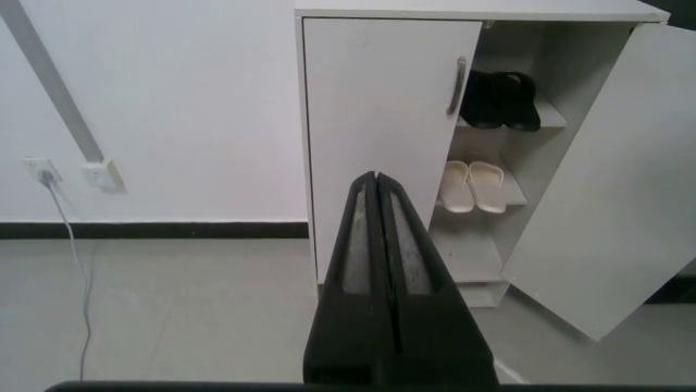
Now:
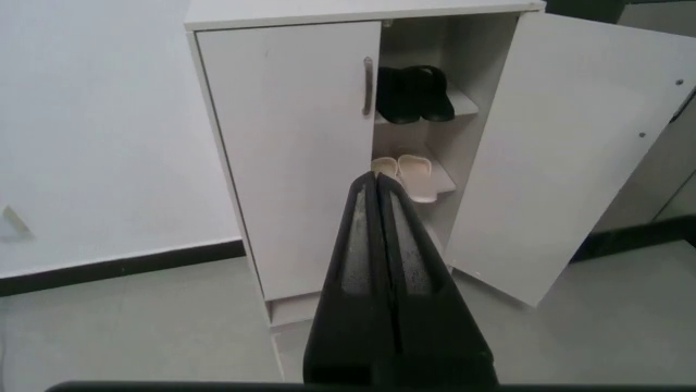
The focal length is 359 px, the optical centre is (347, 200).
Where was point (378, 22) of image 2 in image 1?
[480, 22]
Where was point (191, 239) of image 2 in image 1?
[257, 214]
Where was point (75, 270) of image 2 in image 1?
[154, 226]
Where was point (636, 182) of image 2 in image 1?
out of view
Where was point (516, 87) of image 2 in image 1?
[615, 104]
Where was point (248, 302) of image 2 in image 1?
[300, 282]
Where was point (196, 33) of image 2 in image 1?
[303, 19]
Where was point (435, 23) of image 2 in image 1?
[532, 29]
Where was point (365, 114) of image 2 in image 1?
[449, 114]
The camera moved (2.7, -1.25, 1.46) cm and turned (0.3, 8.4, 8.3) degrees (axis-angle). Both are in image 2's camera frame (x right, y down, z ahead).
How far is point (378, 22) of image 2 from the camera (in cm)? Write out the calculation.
Match in image 1: (480, 22)
Lens distortion: small
Without the rotation = (480, 22) rotated by (-0.3, -8.4, -8.3) degrees = (397, 18)
Shift in x = 397 - 378 = 19 px
Pixels from centre = 397 - 347 = 50 px
Depth = (focal length * move right - pixels from centre * move ahead) / shift = (359 * 2.7 - 50 * 1.46) / 19 = (969.3 - 73) / 19 = 896.3 / 19 = 47.2 cm
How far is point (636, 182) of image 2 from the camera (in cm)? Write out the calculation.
Match in image 1: out of view, so can't triangulate
Depth by eye: about 93.6 cm
